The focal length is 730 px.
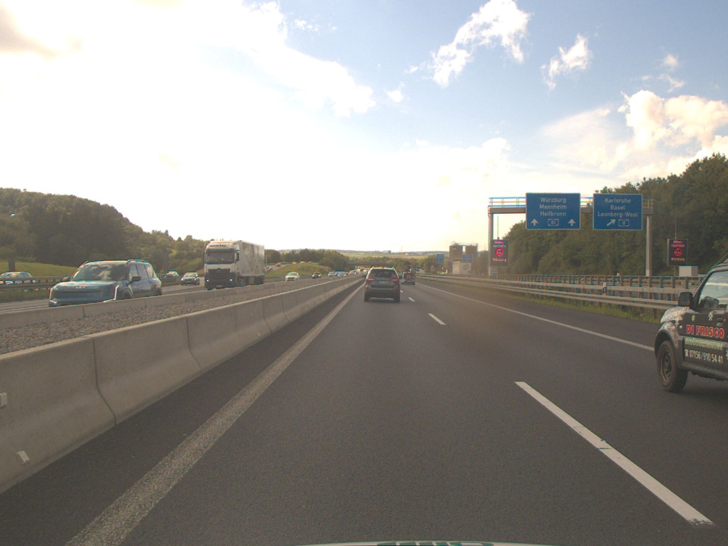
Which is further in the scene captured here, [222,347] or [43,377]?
[222,347]

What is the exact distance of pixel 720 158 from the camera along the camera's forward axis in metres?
74.7

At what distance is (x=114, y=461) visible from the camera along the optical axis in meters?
5.94

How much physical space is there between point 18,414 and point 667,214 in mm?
76149

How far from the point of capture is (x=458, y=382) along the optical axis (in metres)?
10.3

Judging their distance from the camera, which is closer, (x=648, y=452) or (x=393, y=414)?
(x=648, y=452)

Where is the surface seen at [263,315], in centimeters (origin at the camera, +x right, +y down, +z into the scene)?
(-237, 94, 1744)

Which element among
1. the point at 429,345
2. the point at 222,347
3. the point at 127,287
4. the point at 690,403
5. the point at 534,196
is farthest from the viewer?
the point at 534,196

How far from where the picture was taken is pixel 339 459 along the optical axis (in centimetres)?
601

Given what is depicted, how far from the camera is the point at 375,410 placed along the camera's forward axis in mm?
8119

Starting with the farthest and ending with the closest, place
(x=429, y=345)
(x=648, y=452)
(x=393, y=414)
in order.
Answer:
1. (x=429, y=345)
2. (x=393, y=414)
3. (x=648, y=452)

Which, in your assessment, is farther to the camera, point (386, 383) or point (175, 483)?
point (386, 383)

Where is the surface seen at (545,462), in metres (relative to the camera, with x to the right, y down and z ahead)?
(1.47, 1.47, 5.91)

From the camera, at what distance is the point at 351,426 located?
730 cm

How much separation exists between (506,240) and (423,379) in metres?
60.1

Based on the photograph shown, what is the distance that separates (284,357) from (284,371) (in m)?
1.77

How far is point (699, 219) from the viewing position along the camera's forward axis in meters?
71.8

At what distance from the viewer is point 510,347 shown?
15200 mm

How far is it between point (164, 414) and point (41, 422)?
86.1 inches

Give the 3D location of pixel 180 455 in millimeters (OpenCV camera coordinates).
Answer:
(-1508, 1436, 6136)

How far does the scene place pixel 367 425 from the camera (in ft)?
24.1

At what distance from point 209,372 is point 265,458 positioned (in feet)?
16.6

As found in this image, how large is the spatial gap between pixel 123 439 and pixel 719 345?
21.2ft
